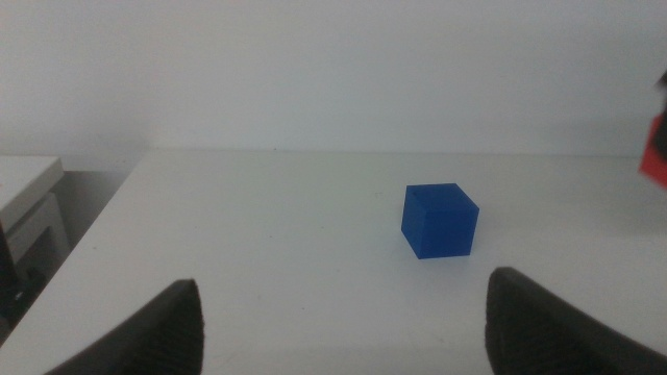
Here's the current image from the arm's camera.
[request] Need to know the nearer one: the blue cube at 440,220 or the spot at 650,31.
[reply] The blue cube at 440,220.
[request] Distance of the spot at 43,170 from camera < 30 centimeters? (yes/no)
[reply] No.
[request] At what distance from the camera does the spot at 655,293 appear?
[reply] Roughly 41.2 centimeters.
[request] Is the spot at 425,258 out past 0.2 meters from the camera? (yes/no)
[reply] Yes.
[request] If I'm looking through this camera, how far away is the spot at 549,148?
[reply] Roughly 68.2 centimeters.
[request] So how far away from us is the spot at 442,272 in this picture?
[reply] Roughly 43.0 centimeters.
